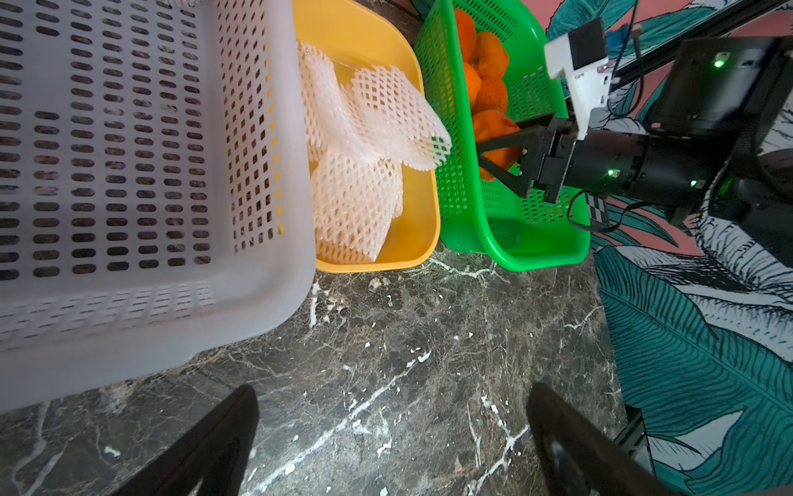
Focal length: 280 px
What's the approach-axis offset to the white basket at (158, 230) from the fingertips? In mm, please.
123 millimetres.

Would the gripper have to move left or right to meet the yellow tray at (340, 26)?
Left.

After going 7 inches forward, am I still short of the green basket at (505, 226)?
Yes.

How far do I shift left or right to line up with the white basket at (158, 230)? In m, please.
0.170 metres left.

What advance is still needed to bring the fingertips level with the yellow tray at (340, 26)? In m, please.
0.286 metres.

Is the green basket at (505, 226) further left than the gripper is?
No.

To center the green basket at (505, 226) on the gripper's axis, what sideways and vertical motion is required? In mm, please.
191 millimetres right, then 99 millimetres down.

